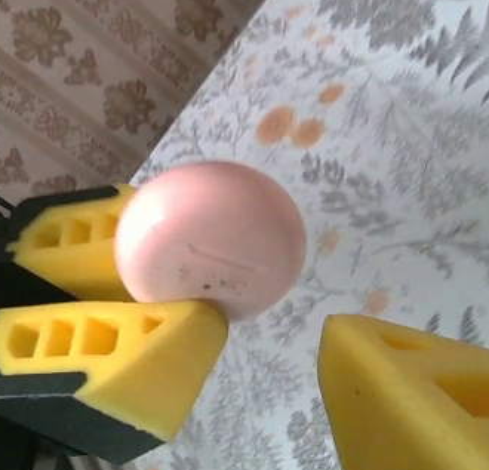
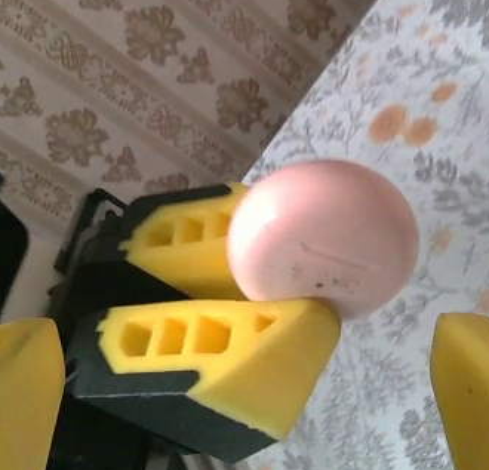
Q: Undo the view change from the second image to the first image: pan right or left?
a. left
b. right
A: a. left
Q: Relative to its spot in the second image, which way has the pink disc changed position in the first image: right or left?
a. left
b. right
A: a. left
